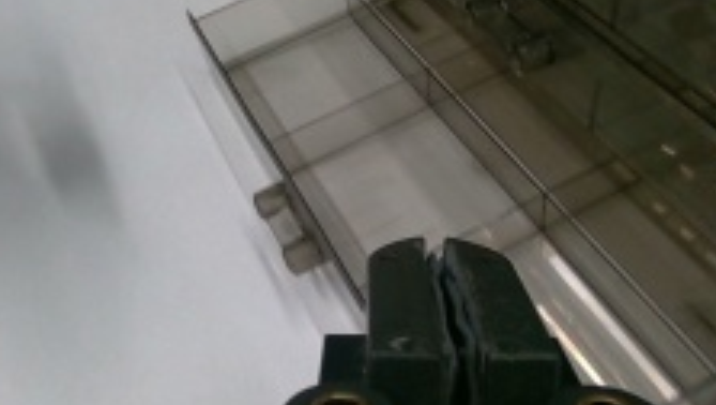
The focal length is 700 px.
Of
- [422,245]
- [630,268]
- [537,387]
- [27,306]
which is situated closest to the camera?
[537,387]

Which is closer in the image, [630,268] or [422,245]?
[422,245]

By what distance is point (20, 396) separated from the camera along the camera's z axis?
215 mm

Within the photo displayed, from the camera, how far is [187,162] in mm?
275

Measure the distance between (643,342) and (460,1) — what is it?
0.418 feet

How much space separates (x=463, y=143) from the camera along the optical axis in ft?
0.841

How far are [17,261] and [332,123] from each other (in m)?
0.125

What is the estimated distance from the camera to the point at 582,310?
0.203 m

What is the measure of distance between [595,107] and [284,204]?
99 mm

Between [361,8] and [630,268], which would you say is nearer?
[630,268]

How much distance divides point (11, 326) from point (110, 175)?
0.232ft

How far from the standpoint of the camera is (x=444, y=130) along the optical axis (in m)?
0.262

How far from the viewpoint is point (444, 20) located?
12.00 inches

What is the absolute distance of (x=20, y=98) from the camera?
12.63 inches

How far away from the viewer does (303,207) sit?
20.9cm

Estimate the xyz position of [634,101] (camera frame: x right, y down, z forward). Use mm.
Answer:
(70, -25, 177)

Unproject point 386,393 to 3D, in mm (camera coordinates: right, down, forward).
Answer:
(3, 20, 74)

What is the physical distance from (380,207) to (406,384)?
0.557 ft

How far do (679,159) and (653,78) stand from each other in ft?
0.067

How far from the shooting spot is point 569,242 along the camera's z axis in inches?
8.62

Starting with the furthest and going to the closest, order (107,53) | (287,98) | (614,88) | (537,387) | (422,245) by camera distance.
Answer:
(107,53), (287,98), (614,88), (422,245), (537,387)

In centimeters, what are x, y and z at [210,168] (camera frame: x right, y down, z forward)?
(-5.7, -1.3, 27.0)
